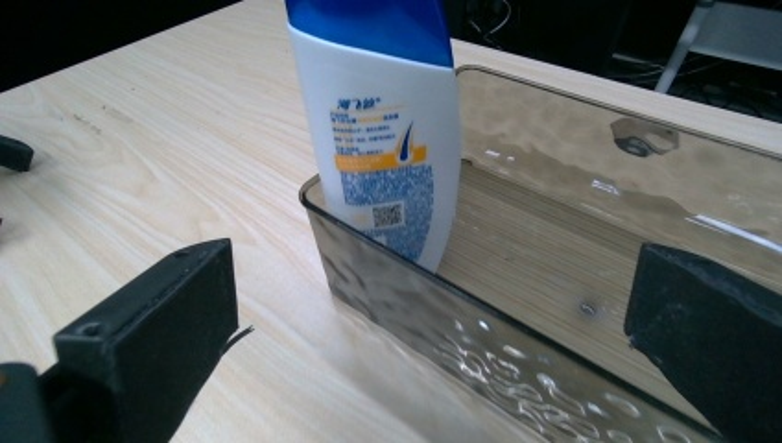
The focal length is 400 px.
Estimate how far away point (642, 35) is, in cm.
146.5
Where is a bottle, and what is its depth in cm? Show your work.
Pixel: (388, 119)
Opposite edges: (314, 142), (458, 121)
Size in the image = sqrt((458 - 314)^2 + (142 - 121)^2) = 146 px
Actual size ≈ 5.5 cm
Distance from the camera = focal length * actual size / size in the image = 400 * 5.5 / 146 = 15.1 cm
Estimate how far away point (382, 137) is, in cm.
14.4
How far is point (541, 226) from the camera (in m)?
0.26
